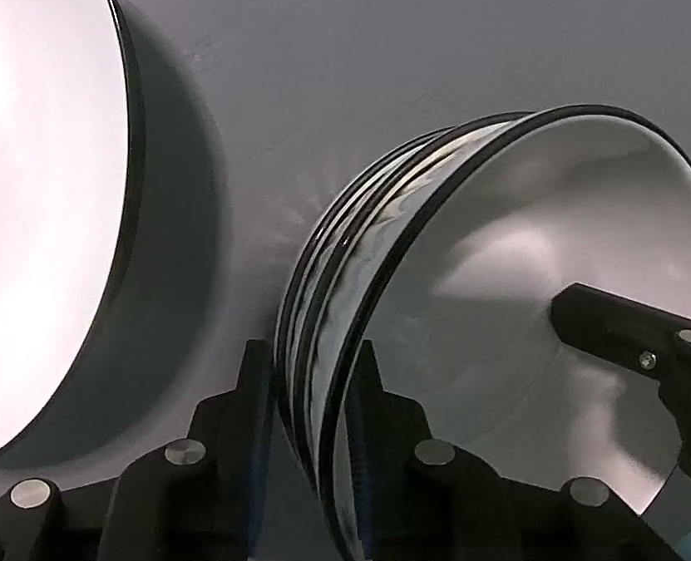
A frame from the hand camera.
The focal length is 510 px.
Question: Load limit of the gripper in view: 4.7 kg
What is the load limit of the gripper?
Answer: 4.7 kg

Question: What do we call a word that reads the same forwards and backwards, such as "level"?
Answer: A word that reads the same in both directions is called a palindrome.

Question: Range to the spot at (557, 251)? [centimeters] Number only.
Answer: 13.8

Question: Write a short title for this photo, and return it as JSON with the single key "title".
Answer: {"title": "Gripper Holding a Stack of Dark-Rimmed White Dishes"}

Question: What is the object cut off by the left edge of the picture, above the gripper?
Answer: A white dish with a dark rim

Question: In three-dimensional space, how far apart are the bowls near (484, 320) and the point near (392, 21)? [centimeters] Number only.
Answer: 10.3

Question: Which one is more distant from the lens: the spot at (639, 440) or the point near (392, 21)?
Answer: point near (392, 21)

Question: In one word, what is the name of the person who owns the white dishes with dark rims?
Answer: Unknown

